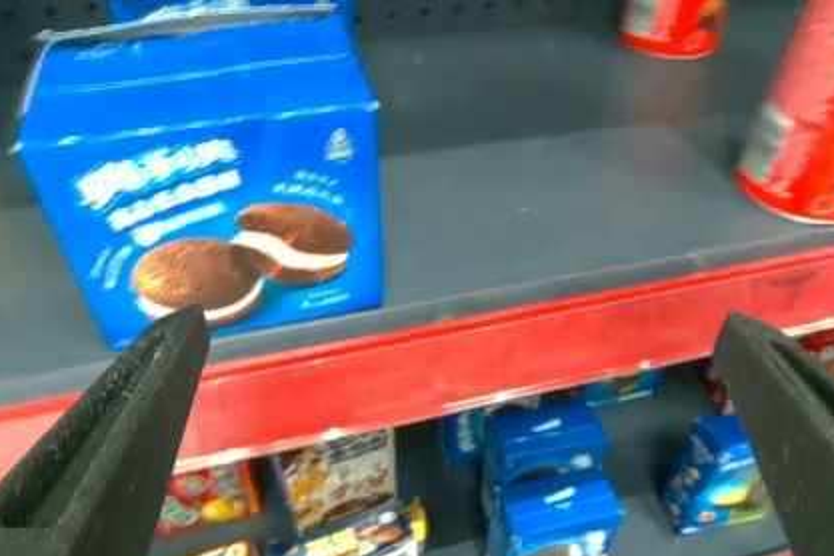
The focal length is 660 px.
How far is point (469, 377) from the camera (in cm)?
28.6
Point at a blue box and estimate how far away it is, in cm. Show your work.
Location: (199, 147)
Edge pixels: (40, 199), (376, 149)
Size in pixels = sqrt((376 - 40)^2 + (199 - 149)^2) = 340 px
Physical size ≈ 10.9 cm
Distance from the camera = focal length * physical size / size in pixels = 660 * 10.9 / 340 = 21.2 cm
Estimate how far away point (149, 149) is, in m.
0.20
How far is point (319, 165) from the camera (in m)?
0.22
